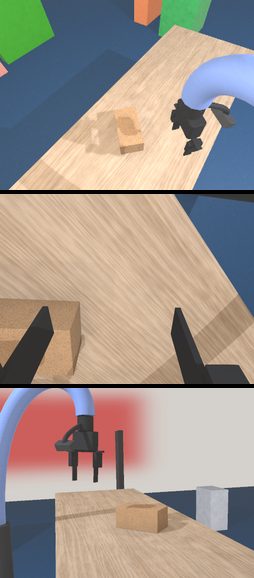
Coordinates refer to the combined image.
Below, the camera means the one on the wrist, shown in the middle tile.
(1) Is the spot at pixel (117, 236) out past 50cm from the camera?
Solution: No
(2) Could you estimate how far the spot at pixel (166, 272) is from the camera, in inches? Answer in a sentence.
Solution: Relative to the camera, the spot at pixel (166, 272) sits at a depth of 11.8in.
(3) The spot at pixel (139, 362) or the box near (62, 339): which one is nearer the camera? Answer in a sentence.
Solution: Measured from the camera, the closer of the spot at pixel (139, 362) and the box near (62, 339) is the box near (62, 339).
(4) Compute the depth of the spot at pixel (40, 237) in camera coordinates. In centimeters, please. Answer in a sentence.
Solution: The estimated depth of the spot at pixel (40, 237) from the camera is 26.8cm.
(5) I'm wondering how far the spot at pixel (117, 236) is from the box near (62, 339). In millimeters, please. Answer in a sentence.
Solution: Taking depth into account, the box near (62, 339) and the spot at pixel (117, 236) are 160mm apart.
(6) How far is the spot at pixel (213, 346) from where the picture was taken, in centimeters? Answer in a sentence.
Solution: Relative to the camera, the spot at pixel (213, 346) sits at a depth of 37.6cm.
